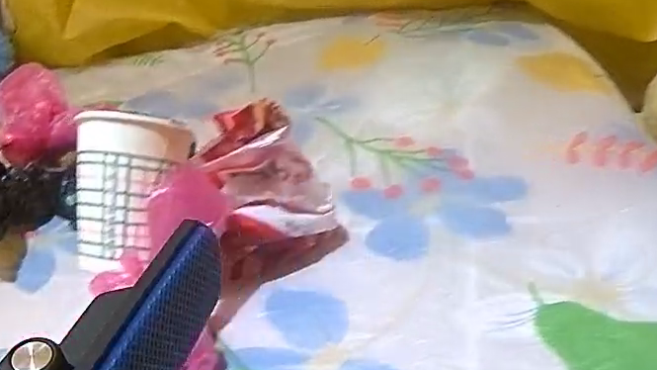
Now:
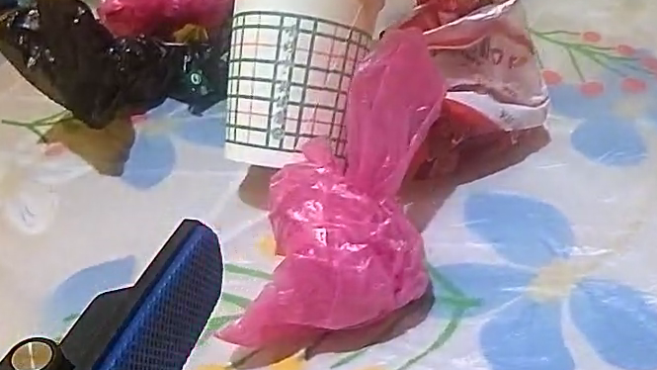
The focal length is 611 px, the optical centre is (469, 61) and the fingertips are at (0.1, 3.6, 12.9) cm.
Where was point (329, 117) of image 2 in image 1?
[148, 232]
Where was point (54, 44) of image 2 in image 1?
out of view
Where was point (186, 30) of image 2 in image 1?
[66, 157]
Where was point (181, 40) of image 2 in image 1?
[63, 165]
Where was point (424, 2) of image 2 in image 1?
[224, 132]
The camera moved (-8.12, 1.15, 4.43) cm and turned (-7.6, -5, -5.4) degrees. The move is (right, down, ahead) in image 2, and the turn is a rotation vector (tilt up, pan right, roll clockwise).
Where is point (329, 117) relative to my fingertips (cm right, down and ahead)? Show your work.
Match in image 1: (148, 232)
Lens distortion: too large to triangulate
Depth by eye ≈ 23.0 cm
Right of the camera = (x − centre x) × depth ÷ focal length = (329 − 469) × 23.0 ÷ 611 = -5.3 cm
Down from the camera = (y − centre y) × depth ÷ focal length = (117 − 61) × 23.0 ÷ 611 = 2.1 cm
Offset = (right, down, depth) − fingertips = (-5.3, 2.1, 23.0) − (0.1, 3.6, 12.9) = (-5.4, -1.5, 10.1) cm
Would closing now pinch that exact spot? no
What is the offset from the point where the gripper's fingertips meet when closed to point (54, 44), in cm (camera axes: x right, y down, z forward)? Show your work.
Match in image 1: out of view, so can't triangulate
Depth by eye ≈ 24.1 cm
Right of the camera ≈ -19.7 cm
Down from the camera ≈ -0.8 cm
Offset = (right, down, depth) − fingertips = (-19.7, -0.8, 24.1) − (0.1, 3.6, 12.9) = (-19.8, -4.4, 11.2) cm
Would closing now pinch that exact spot? no
